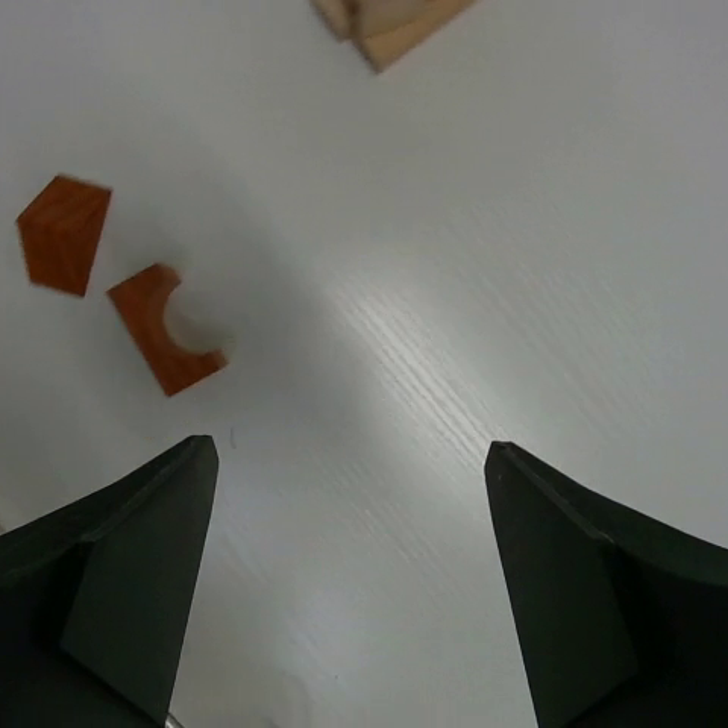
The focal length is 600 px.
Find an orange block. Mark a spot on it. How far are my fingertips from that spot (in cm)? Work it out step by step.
Where the fingertips would meet: at (345, 458), depth ~ 14.9 cm
Orange block: at (61, 226), depth ~ 28.3 cm
Ahead = object depth - fingertip depth = 28.3 - 14.9 = 13.4 cm
Right of the fingertips ~ -13.8 cm
Down from the fingertips ~ -9.1 cm
Straight-line distance = sqrt(ahead**2 + right**2 + down**2) = sqrt(13.4**2 + (-13.8)**2 + (-9.1)**2) = 21.3 cm
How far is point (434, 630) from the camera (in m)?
0.339
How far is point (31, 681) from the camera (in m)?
0.068
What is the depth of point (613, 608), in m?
0.078
